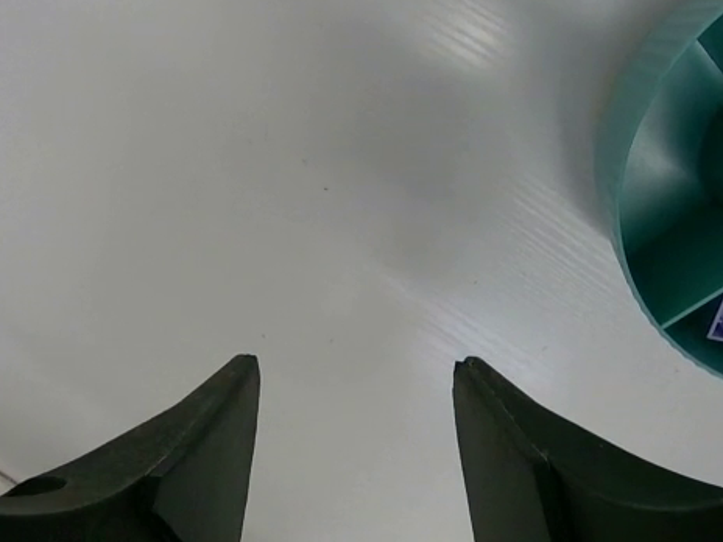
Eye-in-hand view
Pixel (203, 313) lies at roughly 36.5 cm from the camera.
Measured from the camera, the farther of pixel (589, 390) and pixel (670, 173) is pixel (589, 390).
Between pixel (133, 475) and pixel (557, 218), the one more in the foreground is pixel (133, 475).
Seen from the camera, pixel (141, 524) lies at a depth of 6.9 cm.
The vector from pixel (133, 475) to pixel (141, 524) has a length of 1.0 cm.
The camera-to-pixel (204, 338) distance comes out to 37.1 cm.
